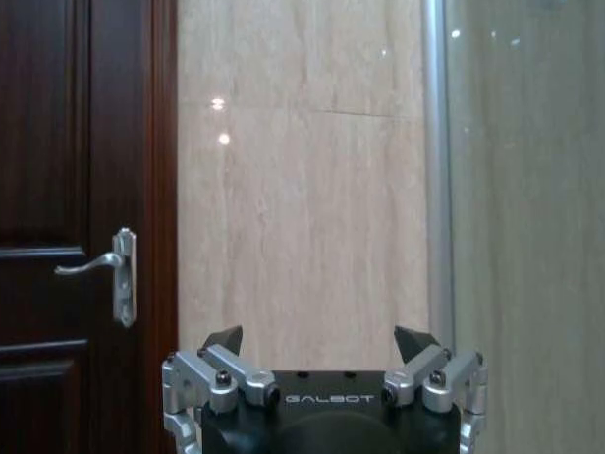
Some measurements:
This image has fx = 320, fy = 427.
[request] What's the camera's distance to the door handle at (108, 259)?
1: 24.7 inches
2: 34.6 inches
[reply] 1
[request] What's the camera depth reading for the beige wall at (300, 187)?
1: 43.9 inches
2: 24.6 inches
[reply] 2
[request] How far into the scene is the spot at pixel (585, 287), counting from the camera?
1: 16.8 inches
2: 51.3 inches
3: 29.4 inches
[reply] 3
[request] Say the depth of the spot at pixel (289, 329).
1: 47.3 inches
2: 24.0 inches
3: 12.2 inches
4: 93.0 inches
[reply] 2
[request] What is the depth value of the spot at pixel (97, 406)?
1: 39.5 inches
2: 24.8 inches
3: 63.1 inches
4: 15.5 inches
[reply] 2
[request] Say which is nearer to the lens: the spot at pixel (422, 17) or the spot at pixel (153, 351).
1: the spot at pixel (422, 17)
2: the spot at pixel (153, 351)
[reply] 2
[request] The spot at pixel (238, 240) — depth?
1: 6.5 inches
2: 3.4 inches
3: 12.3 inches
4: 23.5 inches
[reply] 4
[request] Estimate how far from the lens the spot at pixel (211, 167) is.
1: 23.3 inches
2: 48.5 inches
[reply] 1
